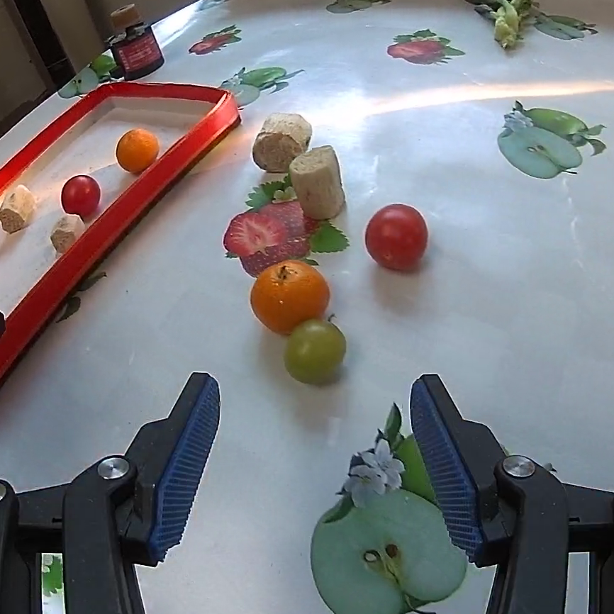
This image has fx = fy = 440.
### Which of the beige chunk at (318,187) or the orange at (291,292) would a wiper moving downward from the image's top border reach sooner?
the beige chunk

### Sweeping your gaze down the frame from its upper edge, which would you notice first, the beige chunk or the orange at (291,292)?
the beige chunk

